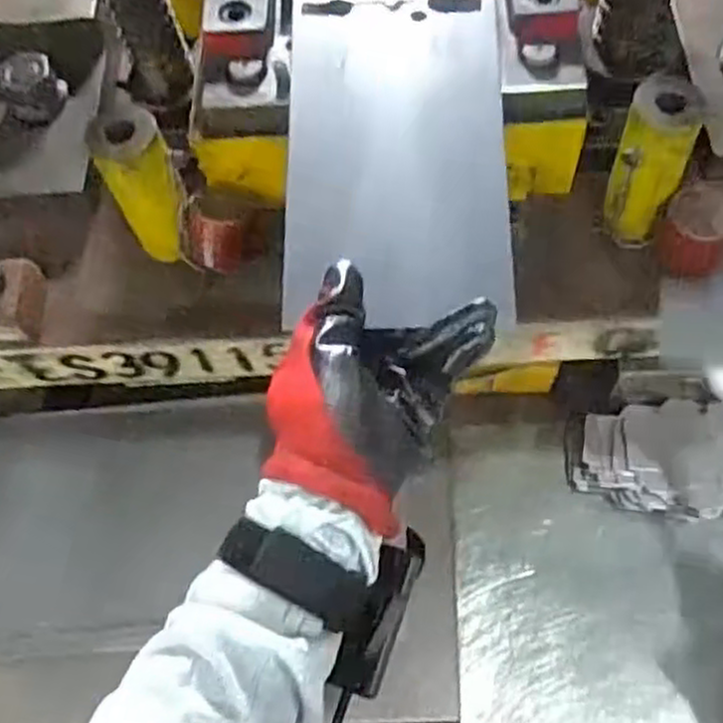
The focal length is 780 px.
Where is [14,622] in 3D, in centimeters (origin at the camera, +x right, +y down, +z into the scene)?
(-21.7, 16.3, 50.0)

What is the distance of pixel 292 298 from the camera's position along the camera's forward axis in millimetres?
413

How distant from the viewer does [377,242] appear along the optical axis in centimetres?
43.0

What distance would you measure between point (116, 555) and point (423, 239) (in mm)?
303

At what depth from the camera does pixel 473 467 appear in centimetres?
57.2

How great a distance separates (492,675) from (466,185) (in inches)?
12.38

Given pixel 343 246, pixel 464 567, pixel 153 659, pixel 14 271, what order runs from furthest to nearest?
1. pixel 464 567
2. pixel 14 271
3. pixel 343 246
4. pixel 153 659

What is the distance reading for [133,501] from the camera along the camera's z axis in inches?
21.42

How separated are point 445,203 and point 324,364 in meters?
0.134

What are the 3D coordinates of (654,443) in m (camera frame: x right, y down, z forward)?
(0.200, 0.055, 0.522)

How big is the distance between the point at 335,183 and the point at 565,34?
16.3cm

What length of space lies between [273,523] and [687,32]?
45.3cm

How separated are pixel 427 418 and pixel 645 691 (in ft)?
0.854

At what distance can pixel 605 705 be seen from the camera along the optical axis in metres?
0.495

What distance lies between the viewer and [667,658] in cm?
50.2

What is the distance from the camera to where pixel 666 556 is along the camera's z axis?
0.527 meters

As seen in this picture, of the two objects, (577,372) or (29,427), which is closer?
(29,427)

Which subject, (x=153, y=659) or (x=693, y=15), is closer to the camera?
(x=153, y=659)

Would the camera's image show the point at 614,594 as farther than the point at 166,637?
Yes

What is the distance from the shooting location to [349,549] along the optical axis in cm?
33.3

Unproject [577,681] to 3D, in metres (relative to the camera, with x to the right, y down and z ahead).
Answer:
(0.143, 0.212, 0.503)

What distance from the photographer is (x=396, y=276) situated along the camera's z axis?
422 millimetres

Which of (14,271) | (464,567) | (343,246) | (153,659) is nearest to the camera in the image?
(153,659)
